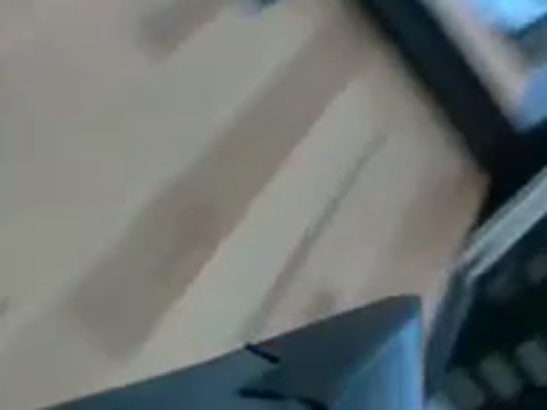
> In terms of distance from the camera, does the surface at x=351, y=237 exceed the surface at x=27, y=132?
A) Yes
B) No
A) Yes
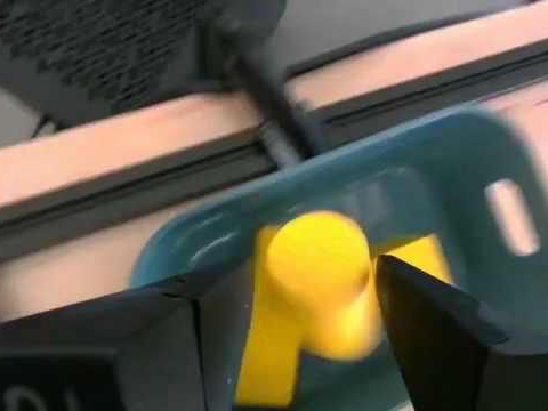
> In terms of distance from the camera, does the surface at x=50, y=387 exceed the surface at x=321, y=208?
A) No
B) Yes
A) No
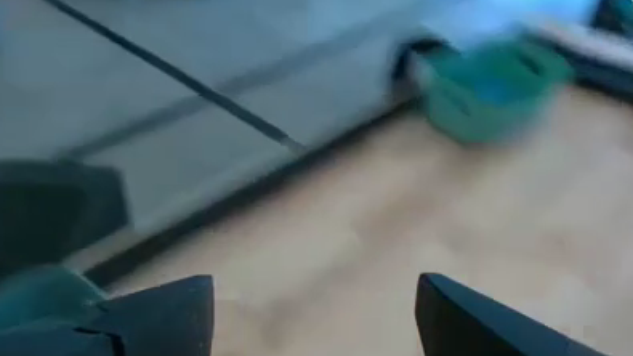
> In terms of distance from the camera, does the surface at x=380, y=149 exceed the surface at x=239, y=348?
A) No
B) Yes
B) Yes
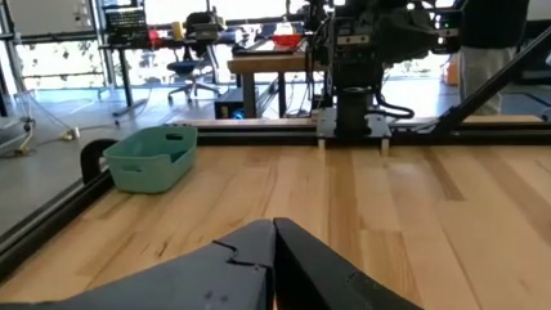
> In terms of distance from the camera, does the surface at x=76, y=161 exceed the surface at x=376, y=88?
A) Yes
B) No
A) Yes
